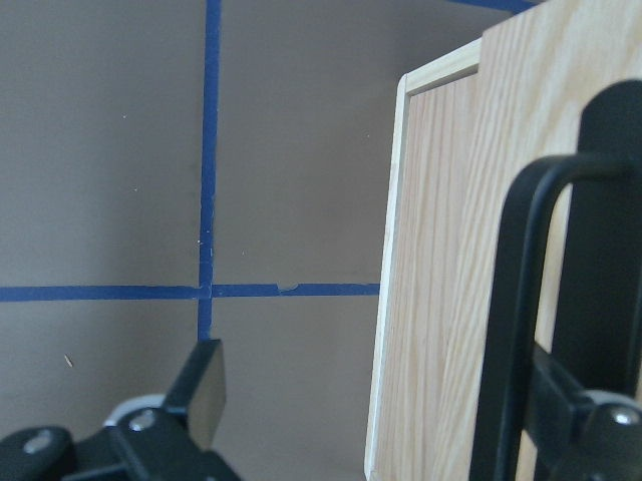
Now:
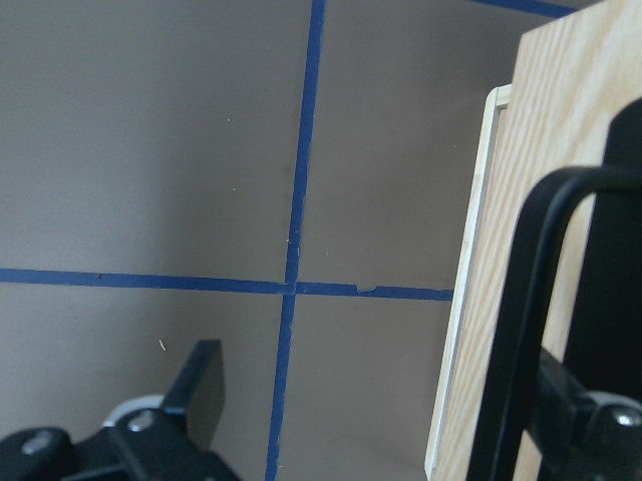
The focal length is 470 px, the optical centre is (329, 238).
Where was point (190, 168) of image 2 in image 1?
[85, 170]
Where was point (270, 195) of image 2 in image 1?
[176, 195]
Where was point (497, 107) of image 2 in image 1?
[407, 94]
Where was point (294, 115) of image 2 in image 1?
[196, 110]
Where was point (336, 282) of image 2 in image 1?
[255, 282]
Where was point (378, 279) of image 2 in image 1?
[299, 276]
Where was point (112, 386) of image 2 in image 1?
[15, 409]
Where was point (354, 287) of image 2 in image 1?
[275, 286]
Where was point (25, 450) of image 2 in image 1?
on the gripper
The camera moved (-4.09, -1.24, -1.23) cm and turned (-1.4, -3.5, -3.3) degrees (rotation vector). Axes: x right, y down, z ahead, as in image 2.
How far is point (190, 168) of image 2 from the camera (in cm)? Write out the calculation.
Same point in image 1: (85, 170)
Lens distortion: small
Without the rotation = (85, 170) rotated by (1.4, 3.5, 3.3) degrees = (124, 148)
Parallax in x = 124 − 190 = -66 px
Pixels from centre = 124 − 329 = -205 px
Depth = (focal length × move right − pixels from centre × move ahead) ÷ parallax = (470 × (-4.09) − (-205) × (-1.23)) ÷ (-66) = (-1922.3 − 252.15) ÷ (-66) = -2174.45 ÷ (-66) = 32.9 cm
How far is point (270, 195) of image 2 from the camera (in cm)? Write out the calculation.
Same point in image 1: (176, 195)
Lens distortion: small
Without the rotation = (176, 195) rotated by (1.4, 3.5, 3.3) degrees = (210, 176)
Parallax in x = 210 − 270 = -60 px
Pixels from centre = 210 − 329 = -119 px
Depth = (focal length × move right − pixels from centre × move ahead) ÷ parallax = (470 × (-4.09) − (-119) × (-1.23)) ÷ (-60) = (-1922.3 − 146.37) ÷ (-60) = -2068.67 ÷ (-60) = 34.5 cm
